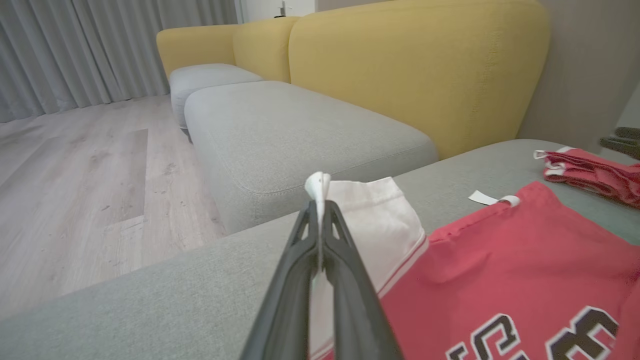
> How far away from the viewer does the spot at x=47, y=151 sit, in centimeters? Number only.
151.6
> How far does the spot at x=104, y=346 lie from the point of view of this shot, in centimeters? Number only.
19.7
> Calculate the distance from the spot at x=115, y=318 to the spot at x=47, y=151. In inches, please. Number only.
82.5
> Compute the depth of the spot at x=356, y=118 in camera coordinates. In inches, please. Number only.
28.1
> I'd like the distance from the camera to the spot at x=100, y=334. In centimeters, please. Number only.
20.7
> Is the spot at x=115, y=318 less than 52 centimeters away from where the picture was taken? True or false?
True
